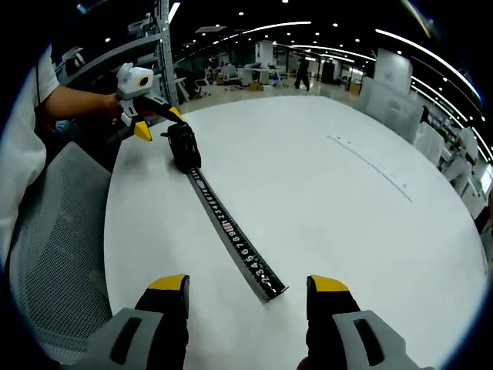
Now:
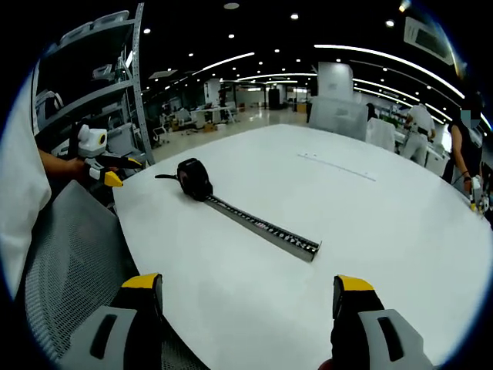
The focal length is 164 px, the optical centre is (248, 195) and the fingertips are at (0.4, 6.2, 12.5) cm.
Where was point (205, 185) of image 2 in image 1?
[192, 155]
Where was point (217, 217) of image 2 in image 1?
[190, 198]
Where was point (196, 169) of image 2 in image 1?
[184, 137]
